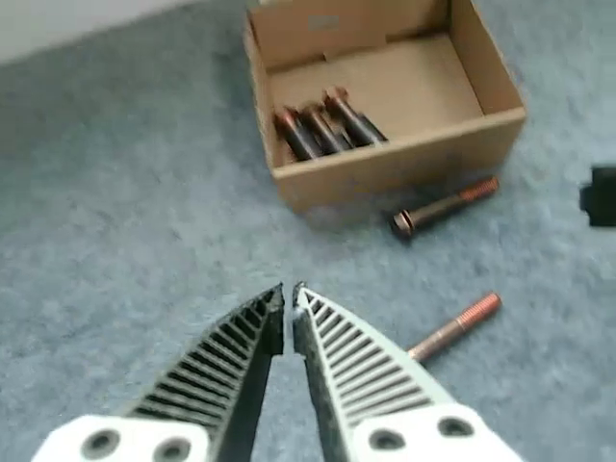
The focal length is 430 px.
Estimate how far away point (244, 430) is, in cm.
9.0
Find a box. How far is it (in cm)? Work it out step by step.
Location: (404, 159)
Edges: (256, 112), (505, 69)
Span in the image = √((505 - 256)² + (112 - 69)²) = 253 px
Real span ≈ 15.8 cm
Depth = focal length × real span / span in the image = 430 × 15.8 / 253 = 26.9 cm
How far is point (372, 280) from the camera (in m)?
0.275
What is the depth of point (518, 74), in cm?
32.2
